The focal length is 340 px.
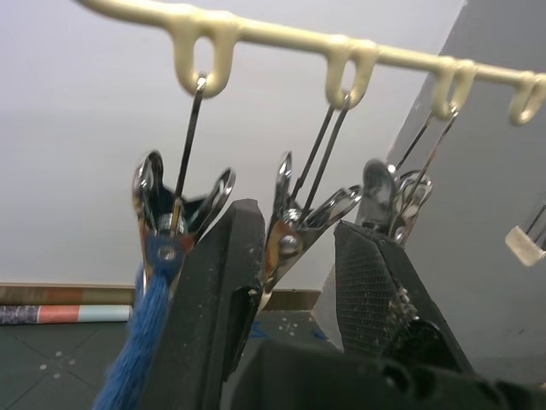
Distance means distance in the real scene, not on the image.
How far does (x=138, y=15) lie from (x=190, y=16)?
17 mm

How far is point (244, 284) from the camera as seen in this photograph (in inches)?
2.56

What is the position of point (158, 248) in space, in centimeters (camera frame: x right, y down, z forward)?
(-3.8, 1.5, 11.4)

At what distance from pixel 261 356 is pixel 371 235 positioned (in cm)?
4.5

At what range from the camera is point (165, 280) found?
0.11 m

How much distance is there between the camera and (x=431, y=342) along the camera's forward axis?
2.51 inches

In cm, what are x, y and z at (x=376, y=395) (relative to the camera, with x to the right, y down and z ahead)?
(1.6, 2.9, 5.1)

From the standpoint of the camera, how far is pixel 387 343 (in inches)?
2.66

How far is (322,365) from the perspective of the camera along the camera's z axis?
0.06 meters

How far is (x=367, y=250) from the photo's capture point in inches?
3.29

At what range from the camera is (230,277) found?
0.07m

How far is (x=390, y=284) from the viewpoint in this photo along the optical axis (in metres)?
0.07

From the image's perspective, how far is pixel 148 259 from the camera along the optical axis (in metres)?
0.12

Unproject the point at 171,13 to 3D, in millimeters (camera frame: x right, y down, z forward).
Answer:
(-33, -64, 111)

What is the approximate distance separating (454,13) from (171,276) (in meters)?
0.88
